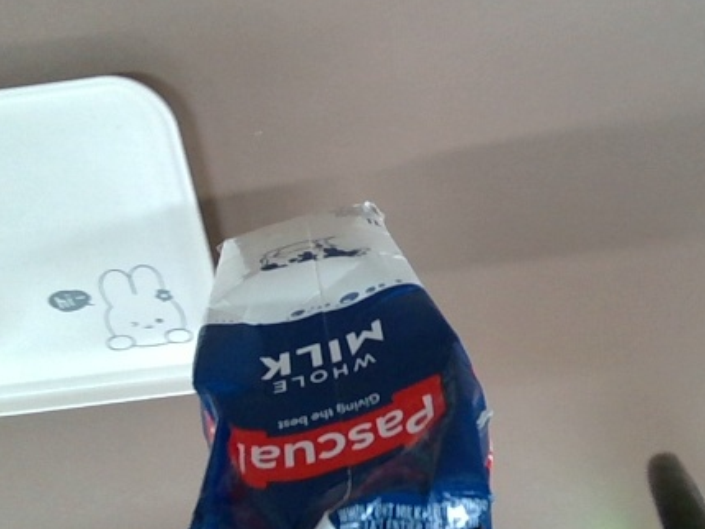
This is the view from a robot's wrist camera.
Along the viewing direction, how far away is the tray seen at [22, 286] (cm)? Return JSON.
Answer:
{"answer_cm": 42.5}
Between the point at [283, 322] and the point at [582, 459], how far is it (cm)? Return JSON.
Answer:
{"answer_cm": 41.1}
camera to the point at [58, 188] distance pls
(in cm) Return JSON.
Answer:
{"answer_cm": 39.4}
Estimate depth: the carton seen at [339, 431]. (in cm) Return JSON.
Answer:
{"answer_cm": 13.4}
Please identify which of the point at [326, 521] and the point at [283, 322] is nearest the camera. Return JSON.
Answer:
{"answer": "point at [326, 521]"}
